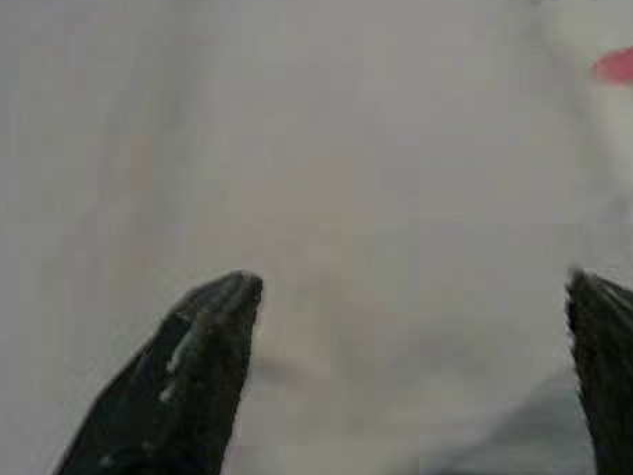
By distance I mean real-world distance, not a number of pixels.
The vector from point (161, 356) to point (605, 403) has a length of 71 millimeters.
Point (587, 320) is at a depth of 102 millimeters.
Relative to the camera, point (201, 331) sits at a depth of 89 millimeters.
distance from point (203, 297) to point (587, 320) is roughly 70 millimeters
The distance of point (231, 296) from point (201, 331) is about 14 millimeters.
